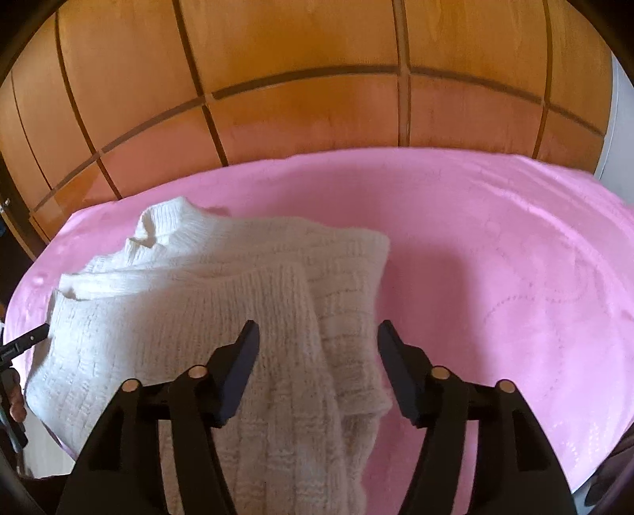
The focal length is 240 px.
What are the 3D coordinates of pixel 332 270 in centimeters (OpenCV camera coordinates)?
(1.2, 0.4, 18.0)

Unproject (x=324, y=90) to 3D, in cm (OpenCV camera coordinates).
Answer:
(1.5, -29.3, 33.4)

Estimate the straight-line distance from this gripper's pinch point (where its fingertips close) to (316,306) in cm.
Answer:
3.4

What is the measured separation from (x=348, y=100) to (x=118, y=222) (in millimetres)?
512

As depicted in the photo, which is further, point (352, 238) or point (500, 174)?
point (500, 174)

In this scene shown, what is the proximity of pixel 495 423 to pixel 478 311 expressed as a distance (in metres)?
0.14

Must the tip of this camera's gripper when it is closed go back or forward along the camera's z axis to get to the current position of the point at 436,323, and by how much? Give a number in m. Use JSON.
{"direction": "forward", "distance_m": 0.044}

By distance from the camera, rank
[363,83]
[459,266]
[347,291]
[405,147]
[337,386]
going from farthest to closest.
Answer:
1. [405,147]
2. [363,83]
3. [459,266]
4. [347,291]
5. [337,386]

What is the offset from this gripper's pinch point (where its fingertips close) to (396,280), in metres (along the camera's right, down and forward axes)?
(0.070, -0.023, 0.077)

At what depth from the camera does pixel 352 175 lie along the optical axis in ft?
1.10

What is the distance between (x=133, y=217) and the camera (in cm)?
37.9

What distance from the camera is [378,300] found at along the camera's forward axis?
0.20 m

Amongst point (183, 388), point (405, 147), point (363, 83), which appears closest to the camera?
point (183, 388)

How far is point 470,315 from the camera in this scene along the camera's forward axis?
171 millimetres

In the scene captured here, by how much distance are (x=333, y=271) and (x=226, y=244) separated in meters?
0.12

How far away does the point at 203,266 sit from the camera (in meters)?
0.21

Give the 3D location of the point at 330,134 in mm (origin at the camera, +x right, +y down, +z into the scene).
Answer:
(27, -239, 399)

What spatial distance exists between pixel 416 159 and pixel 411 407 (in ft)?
1.27

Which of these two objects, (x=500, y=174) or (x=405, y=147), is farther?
(x=405, y=147)

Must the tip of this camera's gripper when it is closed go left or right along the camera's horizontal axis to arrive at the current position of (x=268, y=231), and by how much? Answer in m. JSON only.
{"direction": "left", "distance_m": 0.047}

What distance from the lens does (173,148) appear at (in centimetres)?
40.9

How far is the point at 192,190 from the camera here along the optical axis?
0.39m

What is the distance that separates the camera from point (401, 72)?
11.50 inches

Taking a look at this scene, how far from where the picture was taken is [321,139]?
1.340 feet

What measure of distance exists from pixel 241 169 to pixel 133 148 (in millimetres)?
290

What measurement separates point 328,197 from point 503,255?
223mm
